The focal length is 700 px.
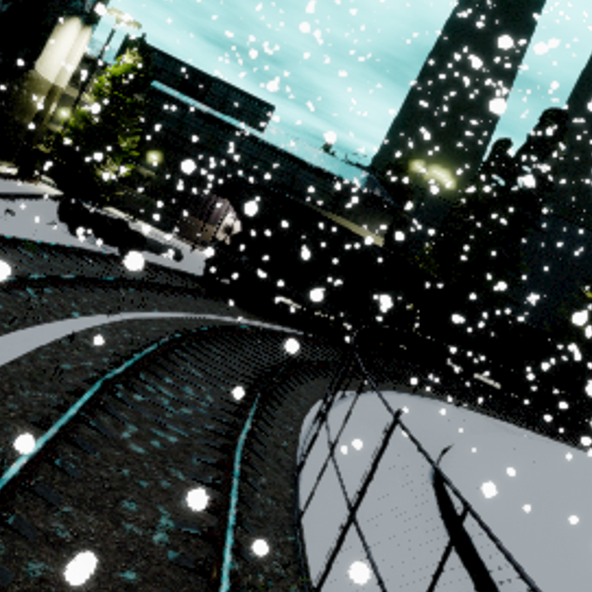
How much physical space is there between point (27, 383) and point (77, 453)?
1754 mm

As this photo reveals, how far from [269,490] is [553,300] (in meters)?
48.4

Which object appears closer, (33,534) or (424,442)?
(33,534)

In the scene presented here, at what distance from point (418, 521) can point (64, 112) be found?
35.4 meters

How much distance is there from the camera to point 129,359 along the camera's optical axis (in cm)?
1223

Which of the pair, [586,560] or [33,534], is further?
[586,560]

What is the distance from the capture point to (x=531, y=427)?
34.6 meters

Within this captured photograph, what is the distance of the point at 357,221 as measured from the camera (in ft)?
143

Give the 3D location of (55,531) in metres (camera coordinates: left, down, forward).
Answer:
(2.07, 1.95, 6.37)

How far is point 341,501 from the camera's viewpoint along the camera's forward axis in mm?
11412

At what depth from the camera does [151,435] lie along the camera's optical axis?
9595 millimetres

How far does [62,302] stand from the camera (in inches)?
552

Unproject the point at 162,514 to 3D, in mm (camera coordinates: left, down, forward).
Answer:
(1389, 2160, 7683)

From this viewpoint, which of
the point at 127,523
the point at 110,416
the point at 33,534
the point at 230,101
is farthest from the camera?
the point at 230,101

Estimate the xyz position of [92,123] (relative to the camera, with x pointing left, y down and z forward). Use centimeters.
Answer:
(1144, -976, 3769)

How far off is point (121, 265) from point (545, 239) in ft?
135

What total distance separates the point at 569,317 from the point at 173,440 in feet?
150

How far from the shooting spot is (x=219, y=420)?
11.6m

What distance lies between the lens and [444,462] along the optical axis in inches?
668

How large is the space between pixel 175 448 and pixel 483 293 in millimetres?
44416

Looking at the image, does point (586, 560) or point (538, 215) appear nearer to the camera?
point (586, 560)

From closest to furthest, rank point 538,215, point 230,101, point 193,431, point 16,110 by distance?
point 193,431 → point 16,110 → point 230,101 → point 538,215

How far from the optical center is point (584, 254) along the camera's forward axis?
53.8m
